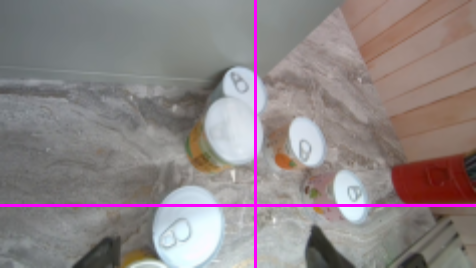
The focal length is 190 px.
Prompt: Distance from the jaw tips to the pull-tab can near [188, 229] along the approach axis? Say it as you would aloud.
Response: Seven centimetres.

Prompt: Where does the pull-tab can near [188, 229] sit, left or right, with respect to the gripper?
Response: Left.

